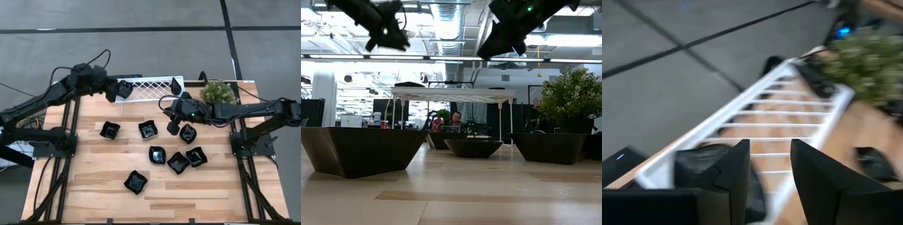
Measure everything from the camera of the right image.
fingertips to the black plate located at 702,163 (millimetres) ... 131
